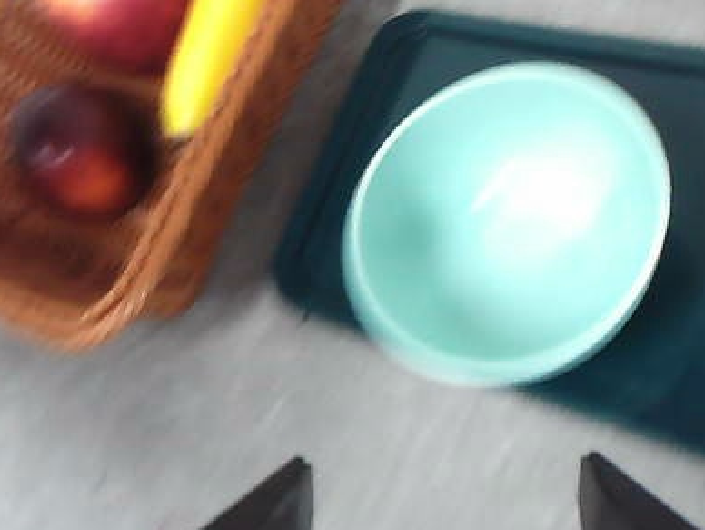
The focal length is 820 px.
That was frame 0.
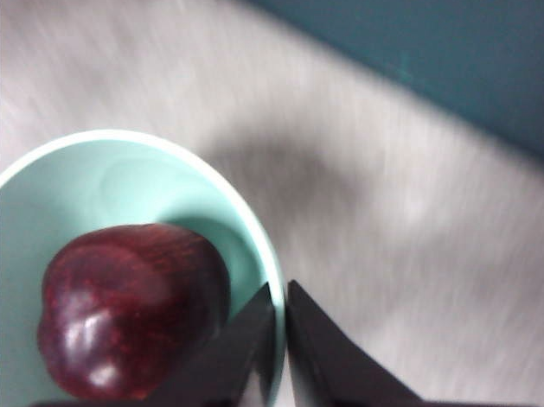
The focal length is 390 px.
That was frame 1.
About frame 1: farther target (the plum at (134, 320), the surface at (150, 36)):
The surface at (150, 36)
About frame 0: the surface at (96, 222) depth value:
0.45 m
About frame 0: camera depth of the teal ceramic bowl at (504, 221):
0.35 m
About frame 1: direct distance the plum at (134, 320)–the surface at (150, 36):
0.16 m
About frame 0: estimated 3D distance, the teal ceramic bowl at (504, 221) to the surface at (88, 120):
0.21 m
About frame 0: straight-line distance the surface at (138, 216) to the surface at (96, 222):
0.02 m
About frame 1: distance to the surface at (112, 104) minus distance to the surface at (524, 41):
0.06 m
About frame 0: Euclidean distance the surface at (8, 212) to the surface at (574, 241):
0.33 m
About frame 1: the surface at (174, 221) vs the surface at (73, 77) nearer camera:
The surface at (174, 221)
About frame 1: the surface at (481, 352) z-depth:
0.16 m
